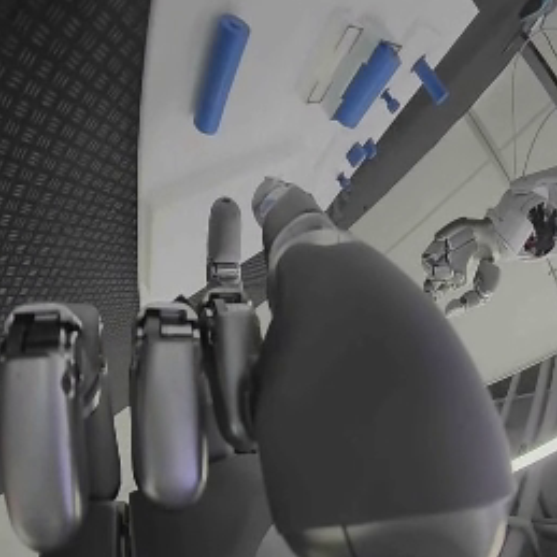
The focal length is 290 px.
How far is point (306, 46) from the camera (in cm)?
15.3
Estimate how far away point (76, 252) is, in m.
0.159
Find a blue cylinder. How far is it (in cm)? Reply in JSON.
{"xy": [231, 33], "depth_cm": 9.9}
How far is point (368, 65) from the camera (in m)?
0.183
